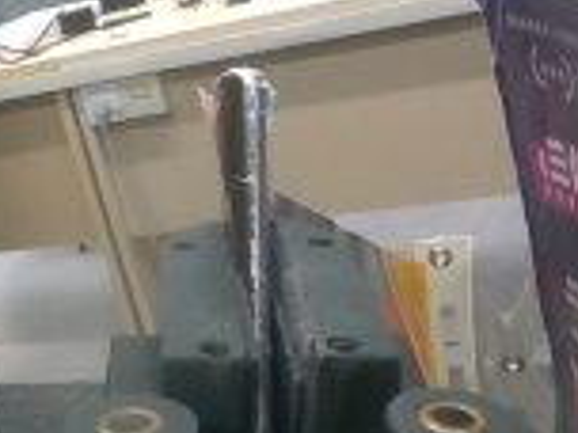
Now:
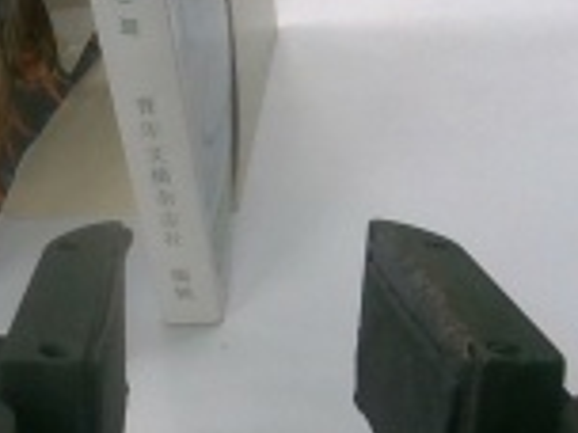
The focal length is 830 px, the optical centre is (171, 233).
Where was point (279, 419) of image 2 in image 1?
out of view
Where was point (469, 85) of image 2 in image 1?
out of view
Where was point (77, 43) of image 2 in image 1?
out of view
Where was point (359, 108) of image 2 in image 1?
out of view
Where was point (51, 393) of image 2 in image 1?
on the gripper
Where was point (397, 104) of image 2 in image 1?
out of view
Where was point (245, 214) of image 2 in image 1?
out of view
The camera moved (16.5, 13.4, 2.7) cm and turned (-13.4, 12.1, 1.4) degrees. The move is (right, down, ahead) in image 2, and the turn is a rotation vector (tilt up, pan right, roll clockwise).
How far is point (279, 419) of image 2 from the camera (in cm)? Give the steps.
Same point in image 1: out of view, so can't triangulate
Estimated depth ≈ 20.0 cm
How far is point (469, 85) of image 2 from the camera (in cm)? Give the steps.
Same point in image 1: out of view, so can't triangulate
Estimated depth ≈ 30.5 cm
